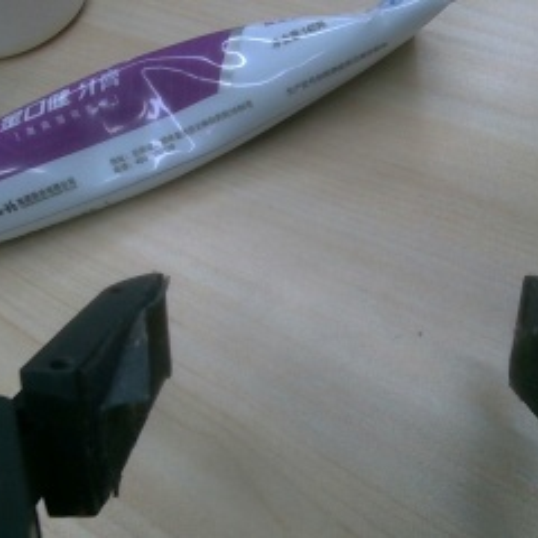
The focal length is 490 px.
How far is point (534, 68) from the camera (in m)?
0.161
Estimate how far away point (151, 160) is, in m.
0.146
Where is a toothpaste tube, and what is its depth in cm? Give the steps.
Location: (135, 124)
Endpoints: (108, 68), (158, 185)
Apparent span = sqrt((158 - 108)**2 + (185 - 68)**2) = 127 px
Physical span ~ 3.7 cm
Depth = focal length * physical span / apparent span = 490 * 3.7 / 127 = 14.3 cm
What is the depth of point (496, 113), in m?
0.155
